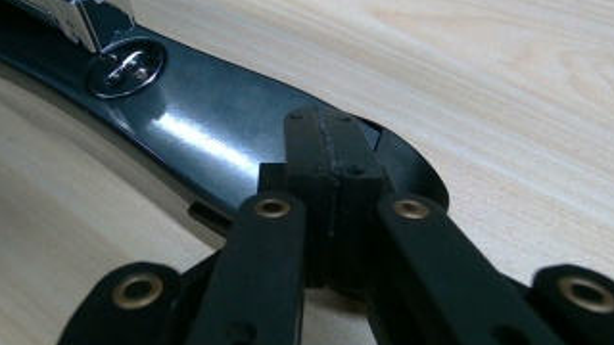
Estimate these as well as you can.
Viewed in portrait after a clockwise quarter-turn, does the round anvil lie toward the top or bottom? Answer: top
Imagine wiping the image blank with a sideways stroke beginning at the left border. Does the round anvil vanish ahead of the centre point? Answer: yes
